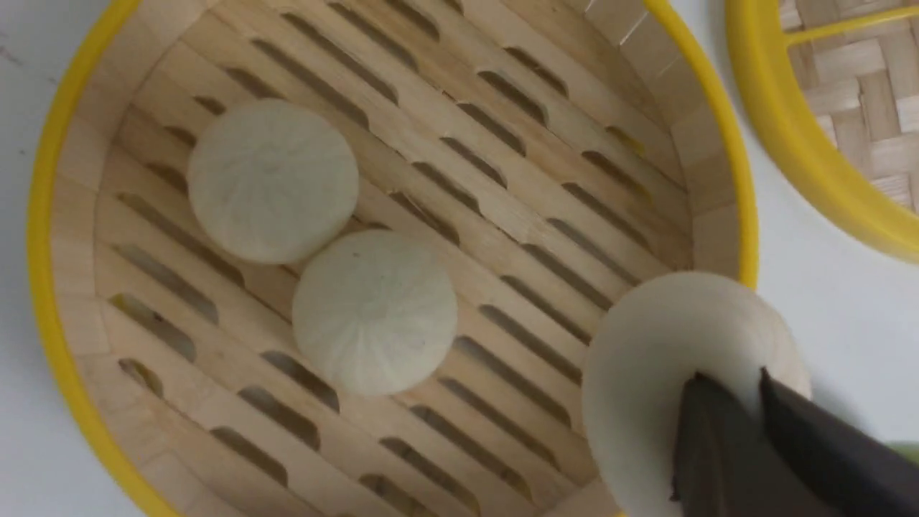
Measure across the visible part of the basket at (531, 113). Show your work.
Physical span ≈ 21.5 cm
Opposite edges: (29, 258), (755, 258)
Apparent span = 755 − 29 = 726 px
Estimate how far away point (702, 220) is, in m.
0.228
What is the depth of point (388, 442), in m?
0.223
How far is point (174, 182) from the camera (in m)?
0.217
